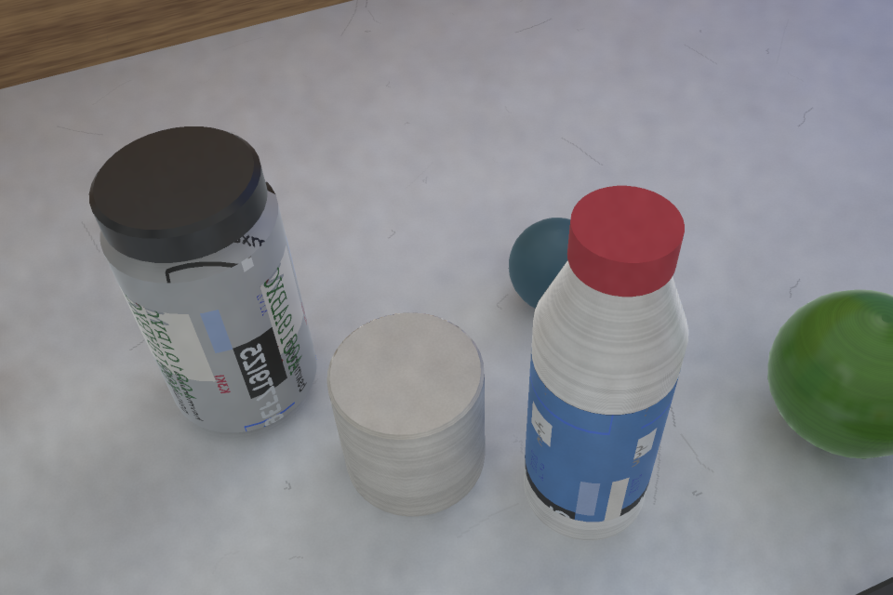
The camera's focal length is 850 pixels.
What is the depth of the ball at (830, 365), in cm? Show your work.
Real span ≈ 5.9 cm
Endpoints: (830, 293), (830, 452)
Apparent span = 452 − 293 = 159 px
Depth = focal length × real span / apparent span = 850 × 5.9 / 159 = 31.5 cm
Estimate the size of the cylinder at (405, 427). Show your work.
Real span ≈ 7.6 cm
Endpoints: (405, 313), (405, 515)
Apparent span = 515 − 313 = 202 px
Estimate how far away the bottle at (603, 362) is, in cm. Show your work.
Real span ≈ 4.4 cm
Endpoints: (530, 357), (680, 368)
Apparent span = √((680 − 530)² + (368 − 357)²) = 150 px
Depth = focal length × real span / apparent span = 850 × 4.4 / 150 = 24.9 cm
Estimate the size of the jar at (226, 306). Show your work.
Real span ≈ 12.2 cm
Endpoints: (149, 133), (277, 419)
Apparent span = √((277 − 149)² + (419 − 133)²) = 313 px
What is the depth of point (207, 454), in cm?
34.6
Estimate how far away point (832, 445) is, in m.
0.311
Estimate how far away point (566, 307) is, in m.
0.240
